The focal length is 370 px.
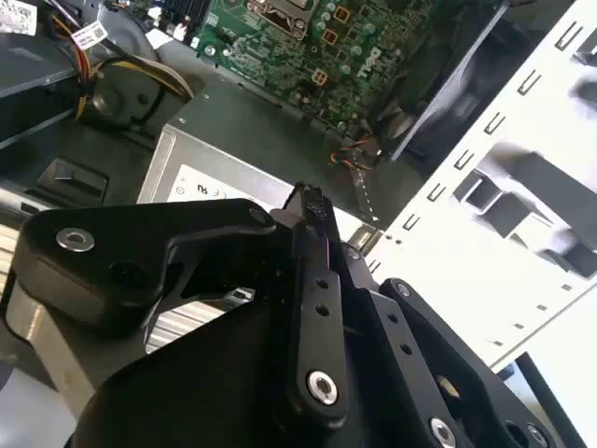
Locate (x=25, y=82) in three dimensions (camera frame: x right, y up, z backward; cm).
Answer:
(-17.2, 8.9, -23.1)

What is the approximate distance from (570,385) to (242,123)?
2032 mm

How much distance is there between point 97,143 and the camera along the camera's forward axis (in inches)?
13.24

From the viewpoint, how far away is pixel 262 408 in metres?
0.062

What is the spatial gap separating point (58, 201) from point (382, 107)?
0.223m

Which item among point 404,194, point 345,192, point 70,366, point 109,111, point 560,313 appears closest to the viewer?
point 70,366

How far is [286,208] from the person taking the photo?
155 millimetres

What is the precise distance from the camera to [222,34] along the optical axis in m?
0.304

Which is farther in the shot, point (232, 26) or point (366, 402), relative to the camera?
point (232, 26)

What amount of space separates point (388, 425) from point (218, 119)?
0.218m

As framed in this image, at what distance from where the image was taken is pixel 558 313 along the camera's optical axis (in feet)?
1.601

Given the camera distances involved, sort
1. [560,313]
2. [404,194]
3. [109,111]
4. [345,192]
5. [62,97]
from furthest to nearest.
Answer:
[560,313] > [109,111] > [62,97] > [345,192] > [404,194]

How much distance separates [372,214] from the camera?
0.247 meters

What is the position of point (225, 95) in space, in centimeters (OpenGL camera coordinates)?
(-5.7, 10.1, -29.2)

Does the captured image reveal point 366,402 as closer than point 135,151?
Yes

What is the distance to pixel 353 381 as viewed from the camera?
7.5cm

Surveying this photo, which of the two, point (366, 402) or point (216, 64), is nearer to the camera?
point (366, 402)

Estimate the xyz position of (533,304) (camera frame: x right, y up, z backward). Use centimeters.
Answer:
(31.0, -10.7, -48.1)

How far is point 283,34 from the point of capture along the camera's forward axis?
0.304m

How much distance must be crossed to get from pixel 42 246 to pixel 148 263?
0.060ft

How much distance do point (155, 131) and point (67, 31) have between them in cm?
10.3

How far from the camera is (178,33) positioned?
287 mm

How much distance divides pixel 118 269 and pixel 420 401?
0.198 ft
